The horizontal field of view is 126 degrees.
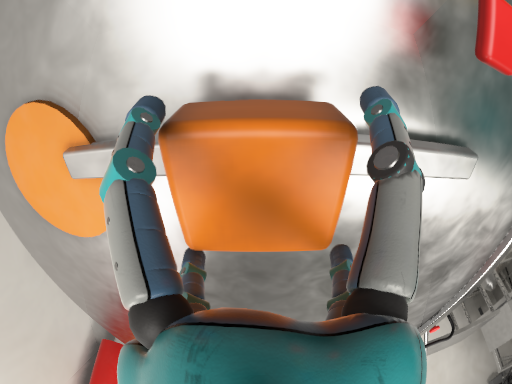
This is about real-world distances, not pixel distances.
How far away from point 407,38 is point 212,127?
158 millimetres

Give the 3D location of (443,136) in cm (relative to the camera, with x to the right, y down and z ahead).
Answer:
(17.6, -5.2, 16.5)

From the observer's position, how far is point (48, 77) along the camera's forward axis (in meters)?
0.132

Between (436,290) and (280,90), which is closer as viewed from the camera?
(280,90)

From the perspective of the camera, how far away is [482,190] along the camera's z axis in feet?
0.658

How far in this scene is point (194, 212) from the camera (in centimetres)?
12.8

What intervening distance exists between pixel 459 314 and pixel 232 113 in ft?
14.656

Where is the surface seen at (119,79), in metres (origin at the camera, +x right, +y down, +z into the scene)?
(-0.105, -0.086, 0.143)

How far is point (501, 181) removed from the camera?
0.626 feet

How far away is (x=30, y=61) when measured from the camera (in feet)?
0.389

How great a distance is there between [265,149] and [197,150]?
32 mm

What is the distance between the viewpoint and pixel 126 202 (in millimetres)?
52

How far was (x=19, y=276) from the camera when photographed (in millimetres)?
380

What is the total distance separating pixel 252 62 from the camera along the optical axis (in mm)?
141

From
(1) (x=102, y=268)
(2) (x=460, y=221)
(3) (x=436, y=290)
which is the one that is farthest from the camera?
(3) (x=436, y=290)

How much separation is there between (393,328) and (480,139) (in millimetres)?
264

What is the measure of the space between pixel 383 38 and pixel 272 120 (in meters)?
0.116

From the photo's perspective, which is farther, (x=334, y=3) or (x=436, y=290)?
(x=436, y=290)

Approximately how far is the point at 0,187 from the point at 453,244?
711 millimetres

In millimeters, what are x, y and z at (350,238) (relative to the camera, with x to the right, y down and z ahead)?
(106, 52, 243)

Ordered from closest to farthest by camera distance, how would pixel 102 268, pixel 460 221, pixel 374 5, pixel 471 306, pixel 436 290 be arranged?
pixel 374 5
pixel 460 221
pixel 102 268
pixel 436 290
pixel 471 306

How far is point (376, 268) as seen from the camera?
4.3 centimetres

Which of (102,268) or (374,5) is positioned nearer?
(374,5)
